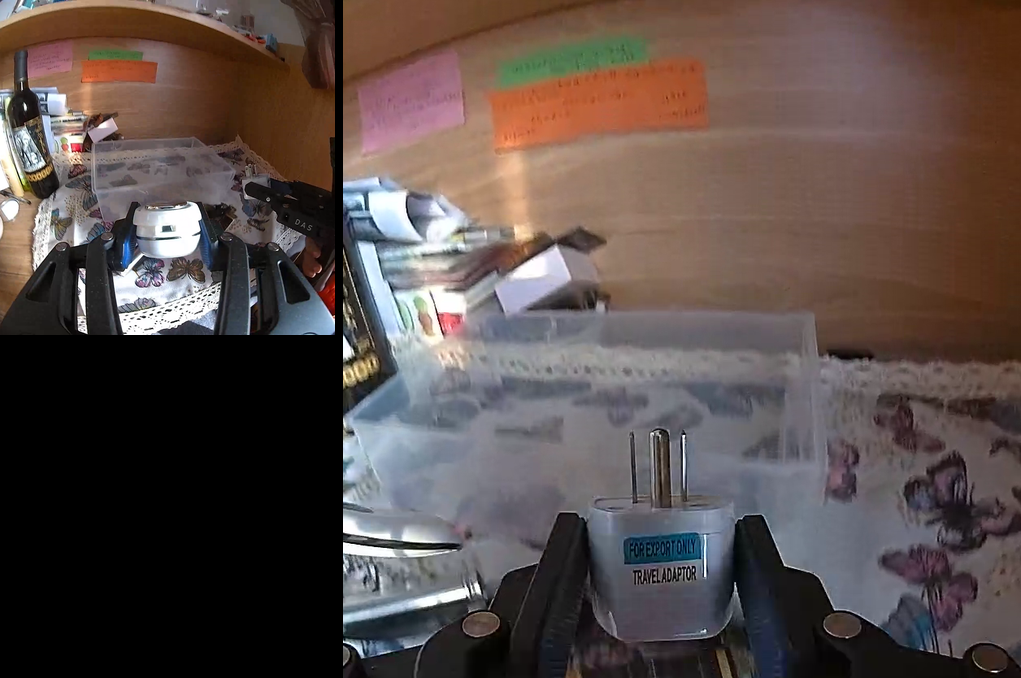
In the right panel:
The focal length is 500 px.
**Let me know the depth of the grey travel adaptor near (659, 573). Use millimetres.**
93 millimetres.

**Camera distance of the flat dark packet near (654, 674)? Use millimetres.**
166 millimetres.

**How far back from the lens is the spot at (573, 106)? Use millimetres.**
414 millimetres.

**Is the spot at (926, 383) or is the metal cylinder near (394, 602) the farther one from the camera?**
The spot at (926, 383).

